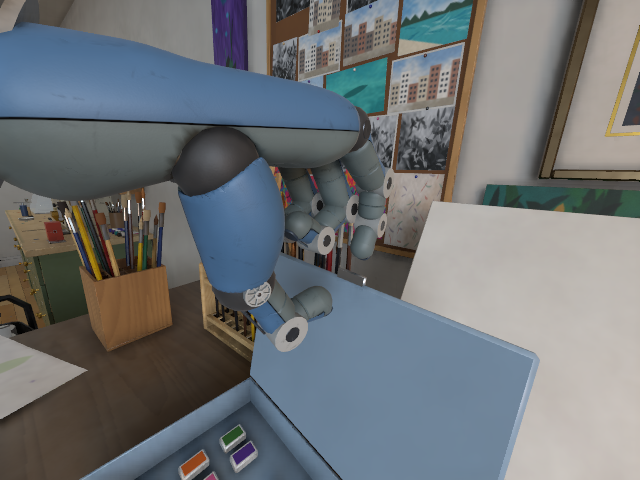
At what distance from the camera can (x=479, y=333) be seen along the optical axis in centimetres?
17.1

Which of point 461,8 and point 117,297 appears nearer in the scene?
point 117,297

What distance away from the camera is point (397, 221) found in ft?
2.187

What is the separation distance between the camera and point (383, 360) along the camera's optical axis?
0.219 metres

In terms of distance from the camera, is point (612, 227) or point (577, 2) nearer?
point (612, 227)

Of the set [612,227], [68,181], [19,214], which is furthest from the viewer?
[19,214]

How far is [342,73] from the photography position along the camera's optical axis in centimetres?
68.8

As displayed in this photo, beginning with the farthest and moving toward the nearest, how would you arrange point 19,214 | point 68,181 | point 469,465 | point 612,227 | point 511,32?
1. point 19,214
2. point 511,32
3. point 612,227
4. point 469,465
5. point 68,181

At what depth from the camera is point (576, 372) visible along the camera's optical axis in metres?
0.278

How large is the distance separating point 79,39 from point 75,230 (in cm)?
56.9

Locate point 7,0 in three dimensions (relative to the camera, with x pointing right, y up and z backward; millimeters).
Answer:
(-91, 70, -70)

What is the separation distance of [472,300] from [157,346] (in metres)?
0.597

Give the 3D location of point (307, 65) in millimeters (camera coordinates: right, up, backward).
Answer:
(-39, 548, -752)

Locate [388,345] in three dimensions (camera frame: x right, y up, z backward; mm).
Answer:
(62, -95, -216)

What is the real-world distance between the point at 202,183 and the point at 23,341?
727 millimetres

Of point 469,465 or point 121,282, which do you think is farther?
point 121,282

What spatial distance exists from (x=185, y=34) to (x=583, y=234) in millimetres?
1603

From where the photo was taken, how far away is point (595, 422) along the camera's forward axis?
10.06 inches

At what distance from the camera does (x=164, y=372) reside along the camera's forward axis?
0.435 meters

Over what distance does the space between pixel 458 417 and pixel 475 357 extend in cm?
4.9

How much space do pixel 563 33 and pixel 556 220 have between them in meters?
0.371

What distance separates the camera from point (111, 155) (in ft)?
0.265

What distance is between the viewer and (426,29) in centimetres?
55.2
